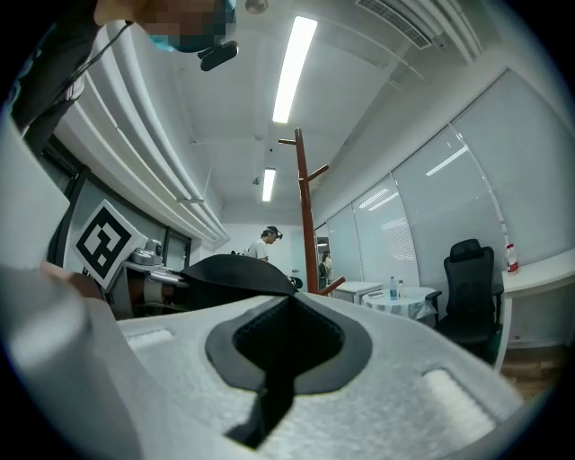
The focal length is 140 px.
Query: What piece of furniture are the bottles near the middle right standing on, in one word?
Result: Table
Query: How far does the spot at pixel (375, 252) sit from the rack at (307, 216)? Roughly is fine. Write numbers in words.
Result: two hundred twenty-two centimetres
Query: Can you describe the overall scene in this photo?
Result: This is a wide, fisheye view of an indoor room with bright ceiling lights and pipes running overhead. A wooden stand with pegs rises near the middle, with a chair and a small table to the right. One person is close to the camera at the upper left, and another is farther back in the room.
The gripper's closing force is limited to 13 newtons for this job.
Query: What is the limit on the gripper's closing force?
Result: The closing force is limited to 13 newtons.
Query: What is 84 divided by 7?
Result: 84 divided by 7 is 12.
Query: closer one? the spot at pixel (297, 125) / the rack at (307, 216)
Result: the rack at (307, 216)
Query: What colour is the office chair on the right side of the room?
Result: The office chair is black.
